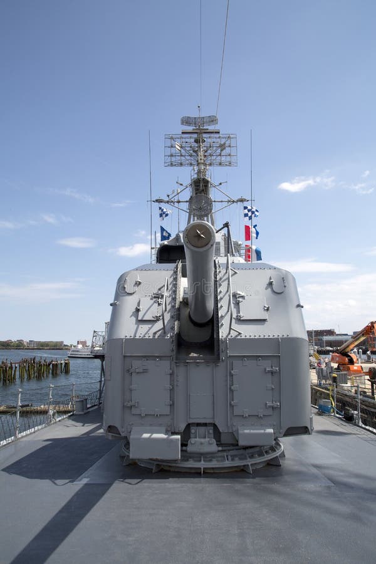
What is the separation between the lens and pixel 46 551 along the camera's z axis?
10.3 feet

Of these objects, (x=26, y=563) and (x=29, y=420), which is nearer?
(x=26, y=563)

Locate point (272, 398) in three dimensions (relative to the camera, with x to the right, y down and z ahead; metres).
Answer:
(1.07, 1.46, 4.91)

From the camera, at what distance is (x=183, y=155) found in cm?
1196

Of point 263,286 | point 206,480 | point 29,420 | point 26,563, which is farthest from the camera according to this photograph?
point 29,420

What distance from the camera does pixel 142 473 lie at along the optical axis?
504cm

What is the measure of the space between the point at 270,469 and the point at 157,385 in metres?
1.88

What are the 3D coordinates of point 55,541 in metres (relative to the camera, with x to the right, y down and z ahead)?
(-1.12, 2.18, 3.29)

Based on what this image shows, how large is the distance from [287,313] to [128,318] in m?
2.17

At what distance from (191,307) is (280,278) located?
1.45m

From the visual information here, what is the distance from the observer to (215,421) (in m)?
4.91

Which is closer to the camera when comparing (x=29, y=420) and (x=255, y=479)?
(x=255, y=479)

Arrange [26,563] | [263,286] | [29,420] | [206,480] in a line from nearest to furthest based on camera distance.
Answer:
[26,563]
[206,480]
[263,286]
[29,420]

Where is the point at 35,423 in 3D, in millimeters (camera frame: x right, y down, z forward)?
(-6644, 6180, 17031)

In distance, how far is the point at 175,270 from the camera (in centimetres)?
595

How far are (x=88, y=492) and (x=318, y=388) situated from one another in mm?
11701

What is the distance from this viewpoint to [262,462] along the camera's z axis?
5211 mm

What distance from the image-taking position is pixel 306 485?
179 inches

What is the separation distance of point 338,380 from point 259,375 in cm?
1326

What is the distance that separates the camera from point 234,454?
5.09 meters

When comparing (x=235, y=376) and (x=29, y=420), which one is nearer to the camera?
(x=235, y=376)

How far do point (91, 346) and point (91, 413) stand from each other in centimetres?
351

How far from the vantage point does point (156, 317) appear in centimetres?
536
